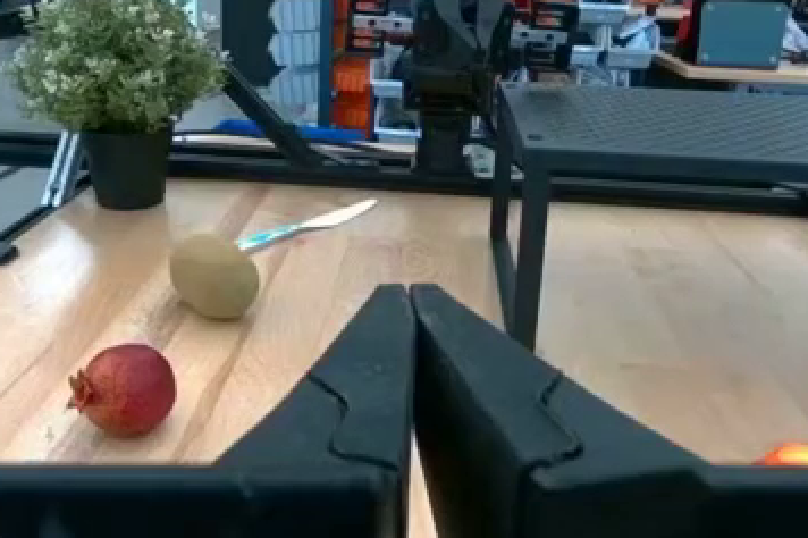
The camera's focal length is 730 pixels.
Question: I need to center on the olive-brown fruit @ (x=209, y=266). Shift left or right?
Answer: Left.

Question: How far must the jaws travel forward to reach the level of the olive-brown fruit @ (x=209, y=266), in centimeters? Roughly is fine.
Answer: 34 centimeters.

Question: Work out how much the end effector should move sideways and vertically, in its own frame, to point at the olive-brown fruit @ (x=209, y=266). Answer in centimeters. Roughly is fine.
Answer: 9 centimeters left, 16 centimeters down.

